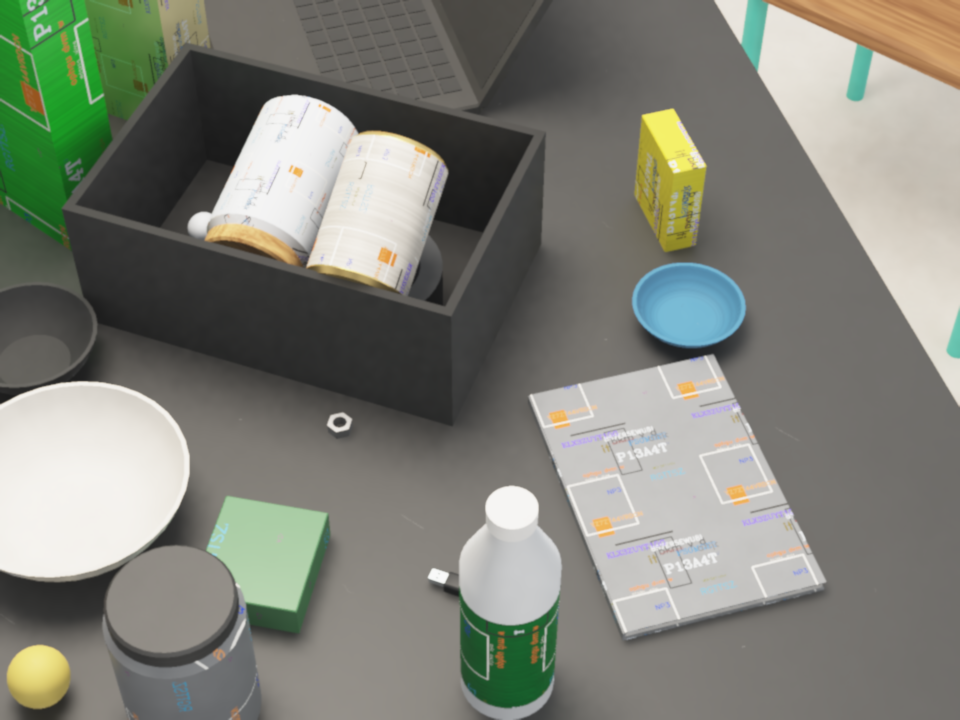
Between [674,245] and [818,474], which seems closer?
[818,474]

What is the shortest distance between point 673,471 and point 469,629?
245 millimetres

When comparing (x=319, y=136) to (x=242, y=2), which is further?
(x=242, y=2)

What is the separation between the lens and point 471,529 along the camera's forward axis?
4.066 ft

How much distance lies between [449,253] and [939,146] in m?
1.511

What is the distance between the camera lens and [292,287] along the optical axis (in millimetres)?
1247

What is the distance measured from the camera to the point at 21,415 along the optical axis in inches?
49.55

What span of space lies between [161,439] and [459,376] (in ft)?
0.710

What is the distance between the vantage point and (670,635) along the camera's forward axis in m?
1.183

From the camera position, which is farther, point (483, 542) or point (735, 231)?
point (735, 231)

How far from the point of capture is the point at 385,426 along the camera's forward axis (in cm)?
129.9

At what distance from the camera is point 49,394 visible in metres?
1.261

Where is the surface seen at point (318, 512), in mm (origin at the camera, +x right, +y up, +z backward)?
(-111, -104, -1215)

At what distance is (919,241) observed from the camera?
2579mm

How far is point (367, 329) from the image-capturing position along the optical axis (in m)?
1.252

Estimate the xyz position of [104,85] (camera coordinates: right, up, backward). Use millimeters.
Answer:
(-317, 232, -1497)

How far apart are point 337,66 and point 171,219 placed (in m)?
0.219
